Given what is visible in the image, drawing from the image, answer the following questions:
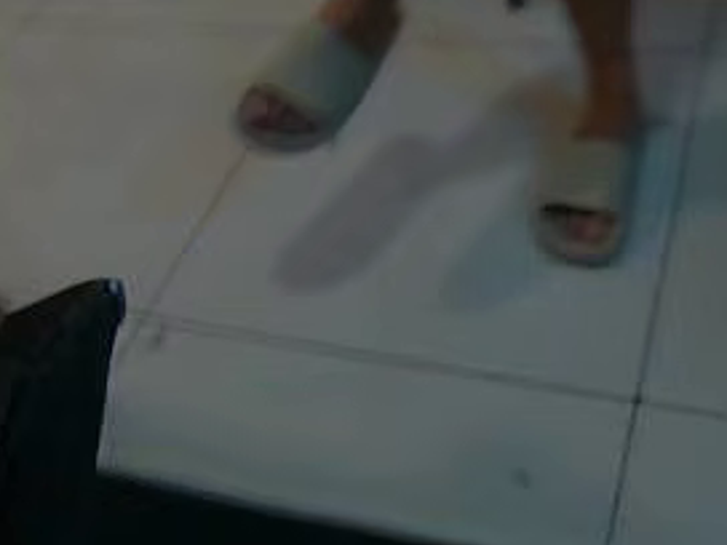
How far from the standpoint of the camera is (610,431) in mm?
998

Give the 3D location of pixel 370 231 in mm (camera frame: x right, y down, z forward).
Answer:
(7, -49, 1222)

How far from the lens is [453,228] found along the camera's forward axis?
3.936 ft

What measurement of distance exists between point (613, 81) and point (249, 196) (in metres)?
0.444

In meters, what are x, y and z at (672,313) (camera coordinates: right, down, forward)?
(0.299, 0.038, 1.066)

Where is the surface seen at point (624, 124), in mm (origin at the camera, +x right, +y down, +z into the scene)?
(287, -165, 1190)

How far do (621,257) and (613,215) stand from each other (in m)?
0.045

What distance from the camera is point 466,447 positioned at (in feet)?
3.334

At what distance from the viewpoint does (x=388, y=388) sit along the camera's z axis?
3.534 ft

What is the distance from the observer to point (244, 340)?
45.35 inches

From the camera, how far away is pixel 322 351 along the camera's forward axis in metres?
1.123

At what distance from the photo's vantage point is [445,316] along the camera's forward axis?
1.120 meters

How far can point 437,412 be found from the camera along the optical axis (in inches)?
41.27

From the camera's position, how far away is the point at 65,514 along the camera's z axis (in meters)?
0.093
